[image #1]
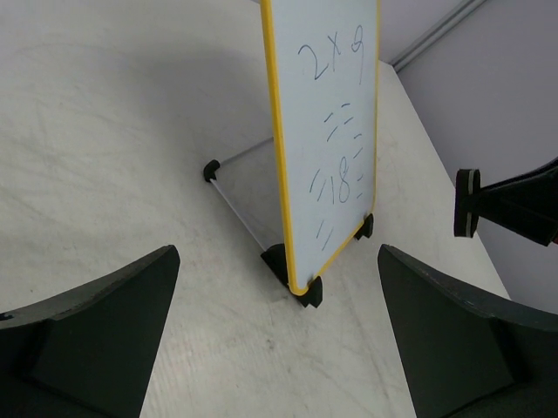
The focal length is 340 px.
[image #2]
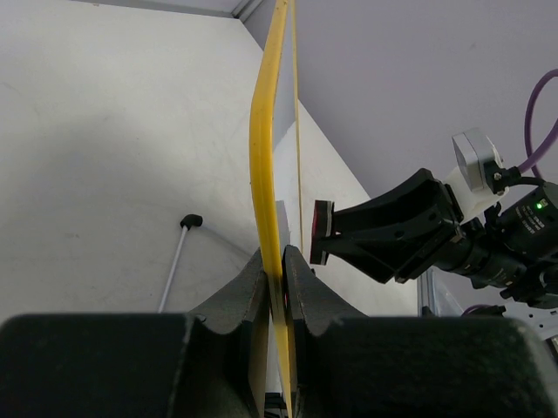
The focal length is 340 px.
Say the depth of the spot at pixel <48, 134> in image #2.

0.273 m.

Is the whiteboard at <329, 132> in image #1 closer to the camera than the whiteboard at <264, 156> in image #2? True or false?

False.

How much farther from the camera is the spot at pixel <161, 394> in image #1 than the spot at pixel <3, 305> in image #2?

0.035 m.

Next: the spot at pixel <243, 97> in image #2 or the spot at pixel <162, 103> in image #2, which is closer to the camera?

The spot at pixel <162, 103> in image #2.

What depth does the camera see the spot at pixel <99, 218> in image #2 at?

0.272 m.

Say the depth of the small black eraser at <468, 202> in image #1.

0.344 m.

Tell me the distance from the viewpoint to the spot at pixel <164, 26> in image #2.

0.488 m.

